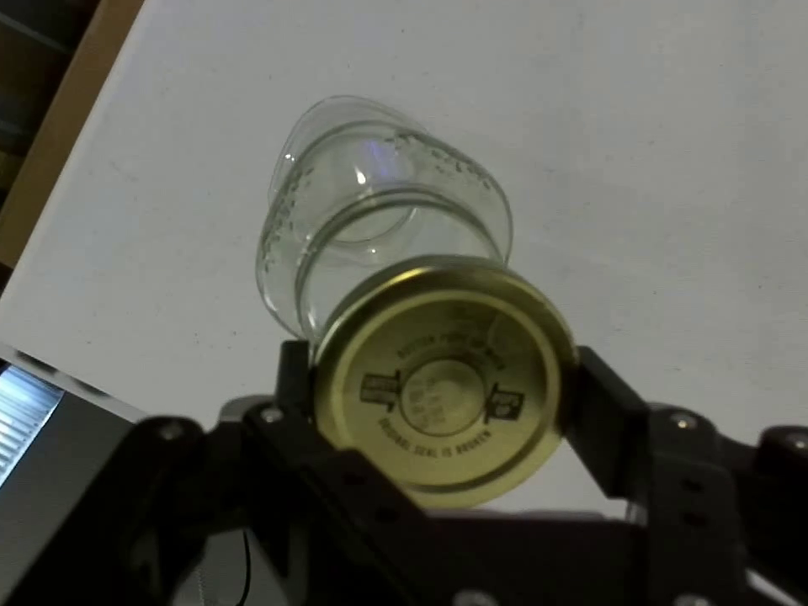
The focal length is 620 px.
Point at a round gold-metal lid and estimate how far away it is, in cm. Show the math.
Pixel: (445, 352)
Edge pixels: (343, 301), (553, 449)
Size in the image = √((553 − 343)² + (449 − 301)²) = 257 px
Real size ≈ 6.3 cm
Depth = focal length × real size / size in the image = 620 × 6.3 / 257 = 15.2 cm
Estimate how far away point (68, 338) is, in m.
0.37
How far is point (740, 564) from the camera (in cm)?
7.6
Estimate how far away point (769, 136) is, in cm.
33.4
